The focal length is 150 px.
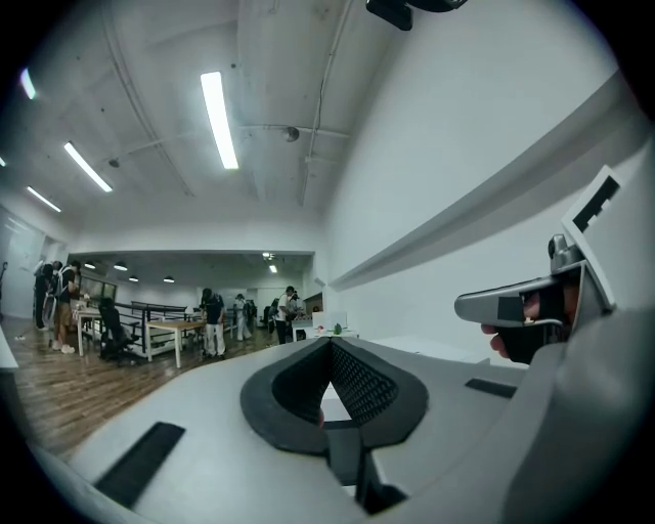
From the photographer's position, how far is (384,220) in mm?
1060

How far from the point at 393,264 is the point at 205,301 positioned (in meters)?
3.425

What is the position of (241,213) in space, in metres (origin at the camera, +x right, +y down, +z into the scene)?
(-1.705, -0.920, 2.687)

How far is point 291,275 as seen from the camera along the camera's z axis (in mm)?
4961

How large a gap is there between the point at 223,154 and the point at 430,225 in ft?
7.116

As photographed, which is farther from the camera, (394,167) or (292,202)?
(292,202)

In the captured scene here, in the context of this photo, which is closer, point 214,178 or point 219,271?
point 214,178

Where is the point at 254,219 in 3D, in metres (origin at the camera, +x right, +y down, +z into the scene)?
(-1.423, -0.787, 2.719)

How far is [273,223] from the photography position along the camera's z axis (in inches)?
109.70

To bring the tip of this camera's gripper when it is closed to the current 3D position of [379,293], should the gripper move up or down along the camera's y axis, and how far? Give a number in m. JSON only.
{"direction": "down", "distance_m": 0.251}

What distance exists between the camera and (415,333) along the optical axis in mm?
927

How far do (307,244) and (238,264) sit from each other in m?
3.145

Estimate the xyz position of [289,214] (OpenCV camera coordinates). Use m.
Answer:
(-0.787, -0.912, 2.909)

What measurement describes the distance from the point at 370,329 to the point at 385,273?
634mm

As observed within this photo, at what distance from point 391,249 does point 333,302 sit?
1777mm

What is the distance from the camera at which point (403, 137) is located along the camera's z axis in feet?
2.545

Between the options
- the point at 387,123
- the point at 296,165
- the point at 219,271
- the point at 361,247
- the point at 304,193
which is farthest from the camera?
the point at 219,271

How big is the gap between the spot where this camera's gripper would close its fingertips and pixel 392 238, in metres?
0.971

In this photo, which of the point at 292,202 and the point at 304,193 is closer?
the point at 304,193

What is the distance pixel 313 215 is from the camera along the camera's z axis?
9.918 ft

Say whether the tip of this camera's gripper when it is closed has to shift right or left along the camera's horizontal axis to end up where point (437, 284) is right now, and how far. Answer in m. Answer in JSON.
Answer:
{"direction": "right", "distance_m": 0.618}

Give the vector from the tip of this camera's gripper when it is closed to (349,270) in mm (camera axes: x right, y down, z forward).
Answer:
(216, 56, 1597)

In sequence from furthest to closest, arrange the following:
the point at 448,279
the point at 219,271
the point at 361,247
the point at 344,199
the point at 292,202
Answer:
1. the point at 219,271
2. the point at 292,202
3. the point at 344,199
4. the point at 361,247
5. the point at 448,279

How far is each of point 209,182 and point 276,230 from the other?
167.3 cm

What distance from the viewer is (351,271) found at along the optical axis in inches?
68.22

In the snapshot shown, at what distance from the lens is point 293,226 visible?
2.857 m

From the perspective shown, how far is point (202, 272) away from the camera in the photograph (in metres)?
4.199
